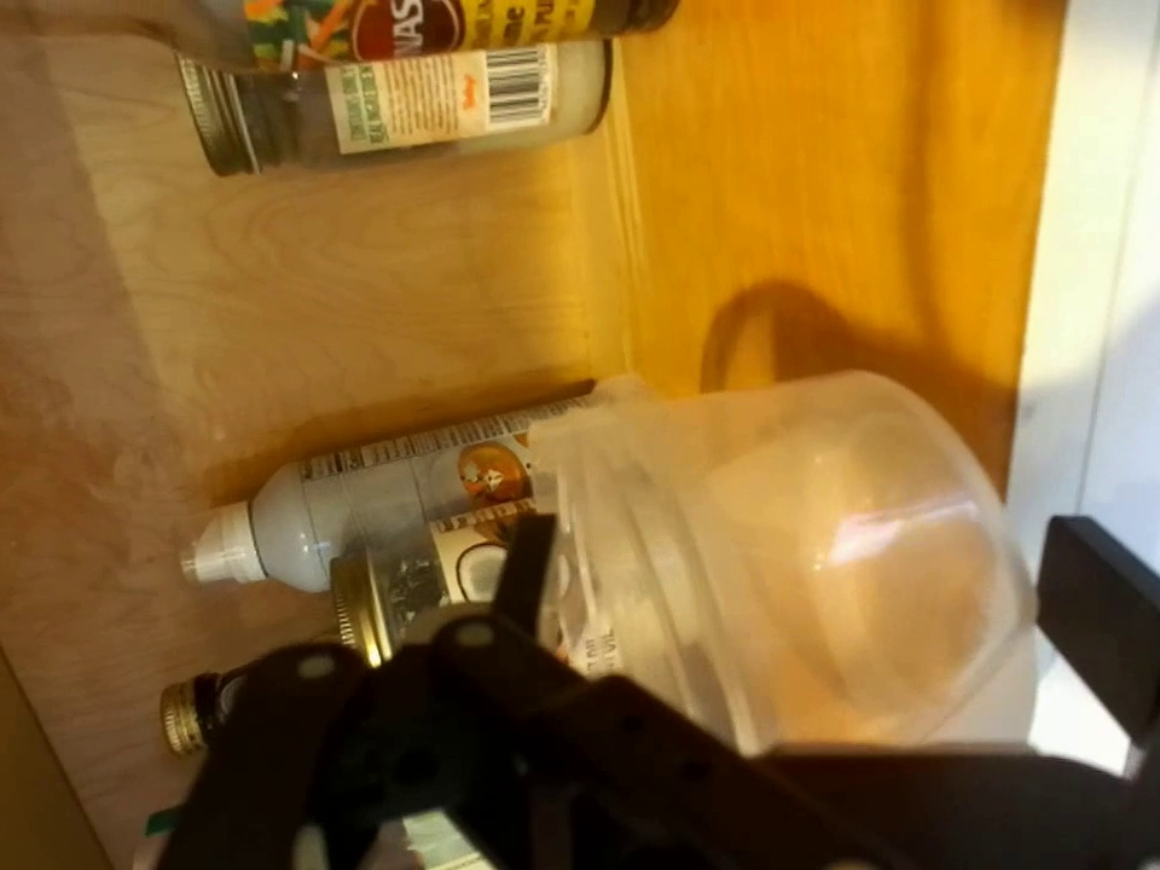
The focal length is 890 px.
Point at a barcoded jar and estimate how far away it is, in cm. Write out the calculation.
Pixel: (515, 98)
Edge pixels: (192, 117), (607, 100)
Apparent size = √((607 - 192)² + (117 - 100)²) = 415 px
True size ≈ 14.0 cm
Depth = focal length × true size / apparent size = 890 × 14.0 / 415 = 30.0 cm
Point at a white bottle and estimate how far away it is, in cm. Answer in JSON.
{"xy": [365, 497], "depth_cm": 36.0}
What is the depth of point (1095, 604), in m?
0.139
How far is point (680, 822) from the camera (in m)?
0.077
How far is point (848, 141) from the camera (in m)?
0.197
